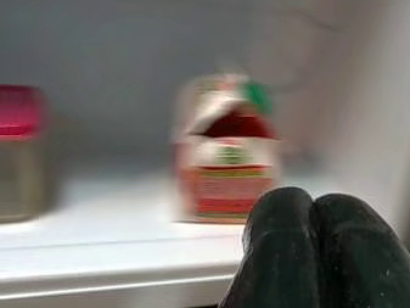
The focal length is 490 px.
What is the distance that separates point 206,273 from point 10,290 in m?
0.115

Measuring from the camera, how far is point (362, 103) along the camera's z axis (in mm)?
368

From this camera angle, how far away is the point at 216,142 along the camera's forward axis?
33.1 centimetres

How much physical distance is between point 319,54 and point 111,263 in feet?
0.838

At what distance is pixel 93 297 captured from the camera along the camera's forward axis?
309 millimetres

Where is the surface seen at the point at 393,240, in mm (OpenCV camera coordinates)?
(28, 13, 70)

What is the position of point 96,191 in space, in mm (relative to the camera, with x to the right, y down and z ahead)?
(-79, 28, 374)

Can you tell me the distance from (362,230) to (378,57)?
310 mm

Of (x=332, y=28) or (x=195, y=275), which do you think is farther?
(x=332, y=28)

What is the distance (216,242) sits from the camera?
0.326 m

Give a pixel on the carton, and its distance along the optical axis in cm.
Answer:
(224,150), 33.0 cm

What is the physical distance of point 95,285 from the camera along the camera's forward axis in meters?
0.308

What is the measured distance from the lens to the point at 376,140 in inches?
13.86

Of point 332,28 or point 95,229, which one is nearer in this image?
point 95,229

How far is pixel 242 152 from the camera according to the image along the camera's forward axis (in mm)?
334

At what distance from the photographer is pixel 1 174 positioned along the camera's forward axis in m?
0.334

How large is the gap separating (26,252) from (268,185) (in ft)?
0.526
